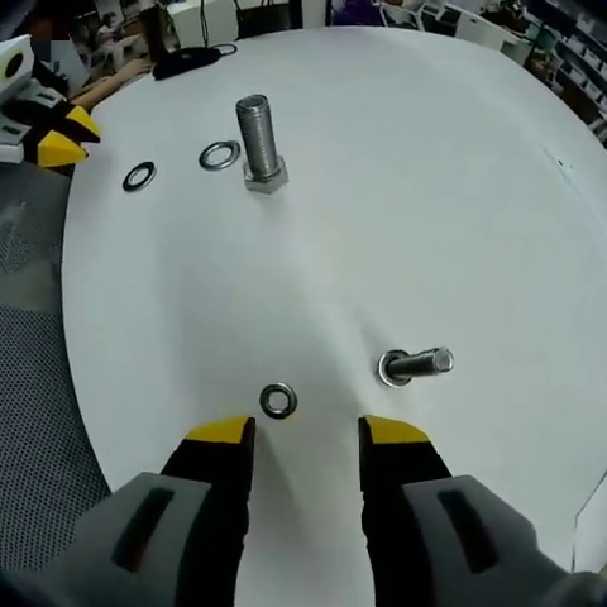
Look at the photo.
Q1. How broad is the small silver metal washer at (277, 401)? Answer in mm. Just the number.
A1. 19

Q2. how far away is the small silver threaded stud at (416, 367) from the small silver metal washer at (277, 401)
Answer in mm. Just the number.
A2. 75

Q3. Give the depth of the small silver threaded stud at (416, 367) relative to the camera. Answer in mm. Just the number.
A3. 96

